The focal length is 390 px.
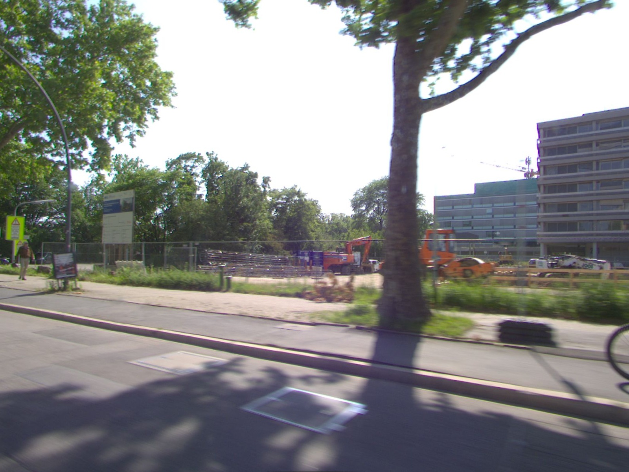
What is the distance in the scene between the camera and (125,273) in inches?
760

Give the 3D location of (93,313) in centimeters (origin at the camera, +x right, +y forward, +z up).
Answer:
(-558, 967, -189)

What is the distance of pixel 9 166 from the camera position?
79.8 feet

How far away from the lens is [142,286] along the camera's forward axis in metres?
16.7

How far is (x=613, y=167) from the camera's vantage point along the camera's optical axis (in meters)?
75.6

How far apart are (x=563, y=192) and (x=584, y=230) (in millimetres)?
7966

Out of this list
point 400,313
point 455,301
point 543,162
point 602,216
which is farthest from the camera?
point 543,162

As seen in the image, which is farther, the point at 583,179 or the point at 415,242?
the point at 583,179

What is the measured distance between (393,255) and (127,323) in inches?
236

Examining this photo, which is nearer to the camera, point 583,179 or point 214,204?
point 214,204

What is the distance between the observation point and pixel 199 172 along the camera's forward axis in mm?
46238

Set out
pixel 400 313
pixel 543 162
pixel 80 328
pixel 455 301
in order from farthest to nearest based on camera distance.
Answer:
1. pixel 543 162
2. pixel 455 301
3. pixel 80 328
4. pixel 400 313

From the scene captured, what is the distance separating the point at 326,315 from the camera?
9010mm

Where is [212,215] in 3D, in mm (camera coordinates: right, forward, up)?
(-8972, 33818, 1703)

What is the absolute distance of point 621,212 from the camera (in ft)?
230

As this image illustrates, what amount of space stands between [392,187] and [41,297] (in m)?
12.0

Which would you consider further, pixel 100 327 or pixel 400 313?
pixel 100 327

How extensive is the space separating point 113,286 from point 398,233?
14.2 m

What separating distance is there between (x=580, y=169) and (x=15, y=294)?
303 feet

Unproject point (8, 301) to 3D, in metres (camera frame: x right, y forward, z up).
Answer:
(-9.46, 11.77, -1.96)

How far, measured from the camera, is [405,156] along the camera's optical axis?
26.3 feet

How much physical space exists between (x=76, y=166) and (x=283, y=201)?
31611 mm

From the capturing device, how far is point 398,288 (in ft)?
25.7
